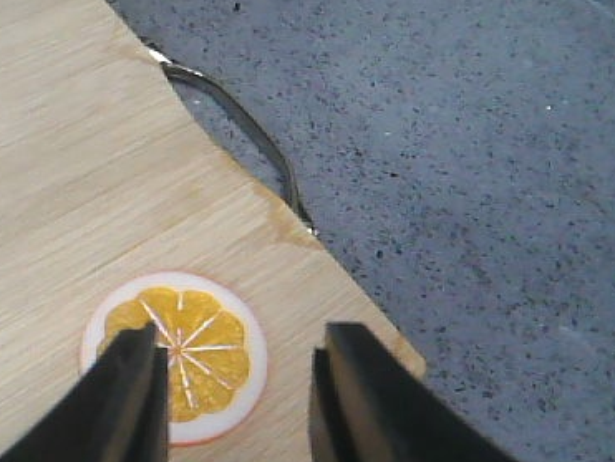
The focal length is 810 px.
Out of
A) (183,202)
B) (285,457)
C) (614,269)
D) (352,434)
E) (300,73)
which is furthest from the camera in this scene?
(300,73)

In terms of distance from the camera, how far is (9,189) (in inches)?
10.89

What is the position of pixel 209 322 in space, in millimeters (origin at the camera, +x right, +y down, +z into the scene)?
(-31, 29, 261)

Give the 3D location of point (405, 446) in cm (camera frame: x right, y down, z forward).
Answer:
(1.0, 2.2, 8.6)

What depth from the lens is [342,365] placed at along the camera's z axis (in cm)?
11.2

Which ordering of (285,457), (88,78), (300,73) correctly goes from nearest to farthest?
(285,457) → (88,78) → (300,73)

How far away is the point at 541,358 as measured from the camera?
30.1cm

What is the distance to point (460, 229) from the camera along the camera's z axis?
325mm

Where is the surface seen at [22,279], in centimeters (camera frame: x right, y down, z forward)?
(-9.3, 1.6, 26.0)

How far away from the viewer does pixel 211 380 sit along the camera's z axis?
9.89 inches

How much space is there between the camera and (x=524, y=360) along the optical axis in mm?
300

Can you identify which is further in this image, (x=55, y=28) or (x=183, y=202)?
(x=55, y=28)

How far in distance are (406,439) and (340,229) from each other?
22.8 centimetres

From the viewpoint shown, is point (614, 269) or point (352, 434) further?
point (614, 269)

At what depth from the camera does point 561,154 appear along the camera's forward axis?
1.167 feet

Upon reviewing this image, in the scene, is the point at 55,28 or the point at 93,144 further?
the point at 55,28

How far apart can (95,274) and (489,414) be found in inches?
5.56

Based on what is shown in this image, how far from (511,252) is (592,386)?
0.056m

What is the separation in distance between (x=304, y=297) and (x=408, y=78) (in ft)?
0.437

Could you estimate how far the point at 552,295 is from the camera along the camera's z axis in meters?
0.317

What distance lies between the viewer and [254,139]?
32.6cm

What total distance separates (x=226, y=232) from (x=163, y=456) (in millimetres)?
168

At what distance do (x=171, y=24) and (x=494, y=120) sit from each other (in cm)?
14.8
